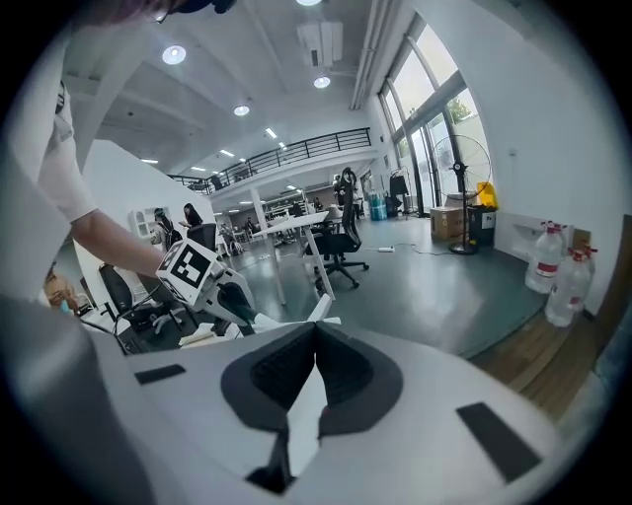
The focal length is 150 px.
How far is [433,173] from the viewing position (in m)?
2.529

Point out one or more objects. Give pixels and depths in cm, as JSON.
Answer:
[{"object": "polished grey floor", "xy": [426, 286], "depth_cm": 111.7}, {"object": "railed mezzanine", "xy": [296, 151], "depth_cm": 509.6}]

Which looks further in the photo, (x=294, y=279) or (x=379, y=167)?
(x=379, y=167)

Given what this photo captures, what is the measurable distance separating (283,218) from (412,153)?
385.7 cm

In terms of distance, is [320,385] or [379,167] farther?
[379,167]

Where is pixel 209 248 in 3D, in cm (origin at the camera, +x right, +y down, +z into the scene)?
(-128.8, -3.9, 160.3)

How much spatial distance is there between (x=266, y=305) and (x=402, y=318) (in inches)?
49.22

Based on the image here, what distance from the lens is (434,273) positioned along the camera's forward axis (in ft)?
4.066

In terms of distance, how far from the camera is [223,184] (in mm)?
5405

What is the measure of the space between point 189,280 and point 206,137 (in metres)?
7.873

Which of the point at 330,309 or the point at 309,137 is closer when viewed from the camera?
the point at 330,309

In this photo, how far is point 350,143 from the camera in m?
4.718

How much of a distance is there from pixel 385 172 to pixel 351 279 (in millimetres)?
4629

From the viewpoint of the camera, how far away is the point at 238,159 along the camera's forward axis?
227.27 inches

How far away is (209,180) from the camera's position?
17.539 feet

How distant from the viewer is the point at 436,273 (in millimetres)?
1226

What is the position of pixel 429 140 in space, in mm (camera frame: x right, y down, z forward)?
(2436, -2377, 2285)

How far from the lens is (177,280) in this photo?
0.550ft
